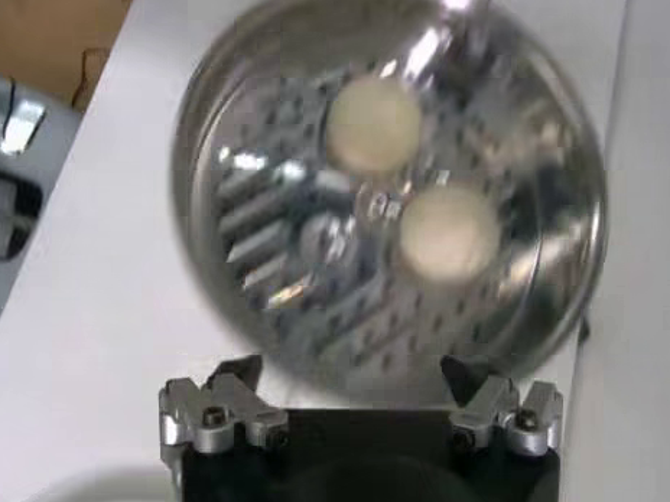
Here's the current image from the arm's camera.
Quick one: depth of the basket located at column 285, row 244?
35.8 centimeters
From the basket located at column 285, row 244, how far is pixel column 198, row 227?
6.5 centimeters
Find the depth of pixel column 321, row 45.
39.0 centimeters
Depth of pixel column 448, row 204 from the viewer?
34.2 centimeters
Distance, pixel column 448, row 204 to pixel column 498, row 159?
9.1 centimeters
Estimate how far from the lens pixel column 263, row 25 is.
32.0 centimeters
